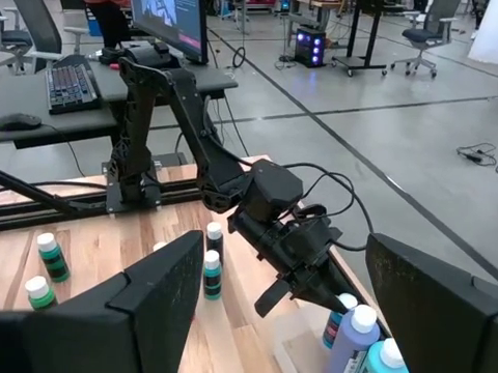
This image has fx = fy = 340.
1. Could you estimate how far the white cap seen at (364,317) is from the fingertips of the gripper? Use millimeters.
362
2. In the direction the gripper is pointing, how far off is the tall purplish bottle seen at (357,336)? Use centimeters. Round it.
23
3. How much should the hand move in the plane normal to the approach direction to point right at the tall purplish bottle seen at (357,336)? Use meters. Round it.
right by 0.12 and down by 0.27
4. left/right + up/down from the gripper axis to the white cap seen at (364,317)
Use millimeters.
right by 125 and down by 242
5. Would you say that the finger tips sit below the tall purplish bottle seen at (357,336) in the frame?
no
